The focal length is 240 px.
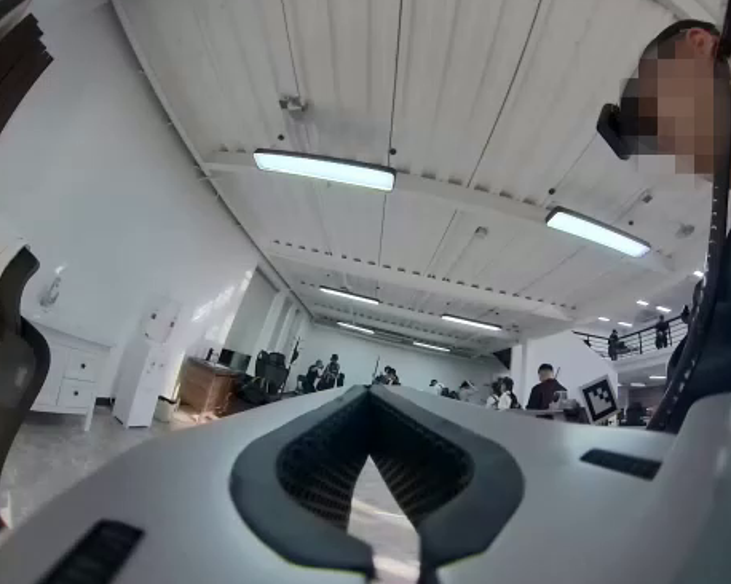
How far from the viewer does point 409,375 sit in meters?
5.29

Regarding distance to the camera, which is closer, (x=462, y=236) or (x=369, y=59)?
(x=369, y=59)

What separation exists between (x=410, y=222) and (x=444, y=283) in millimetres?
1478

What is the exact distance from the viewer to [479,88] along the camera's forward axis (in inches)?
46.13

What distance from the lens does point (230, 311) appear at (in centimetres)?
350.2

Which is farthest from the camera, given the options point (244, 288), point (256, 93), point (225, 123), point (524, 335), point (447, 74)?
point (524, 335)

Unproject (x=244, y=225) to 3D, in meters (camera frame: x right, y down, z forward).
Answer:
(-1.747, -0.936, 3.193)

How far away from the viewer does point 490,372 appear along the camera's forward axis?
5430 mm

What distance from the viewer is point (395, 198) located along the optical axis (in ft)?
7.68

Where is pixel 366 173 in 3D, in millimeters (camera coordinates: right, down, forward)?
(4, -879, 1653)

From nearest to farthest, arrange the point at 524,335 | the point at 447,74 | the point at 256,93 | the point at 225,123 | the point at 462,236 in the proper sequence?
the point at 447,74
the point at 256,93
the point at 225,123
the point at 462,236
the point at 524,335

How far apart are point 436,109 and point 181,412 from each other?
3.96 meters

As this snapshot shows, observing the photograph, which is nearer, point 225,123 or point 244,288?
point 225,123

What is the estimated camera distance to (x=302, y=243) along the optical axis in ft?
11.99

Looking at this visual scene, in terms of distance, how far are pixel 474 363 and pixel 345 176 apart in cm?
542.3

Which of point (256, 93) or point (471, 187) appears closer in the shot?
point (256, 93)

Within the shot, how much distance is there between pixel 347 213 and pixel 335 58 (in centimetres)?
165.8

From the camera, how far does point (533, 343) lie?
15.677 feet

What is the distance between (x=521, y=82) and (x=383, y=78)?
911 mm

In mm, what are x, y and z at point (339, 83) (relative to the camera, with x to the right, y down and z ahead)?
(-196, -1489, 1367)

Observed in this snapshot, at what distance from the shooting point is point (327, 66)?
4.100 feet

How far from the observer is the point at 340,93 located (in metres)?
1.43

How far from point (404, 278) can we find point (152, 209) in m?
3.42
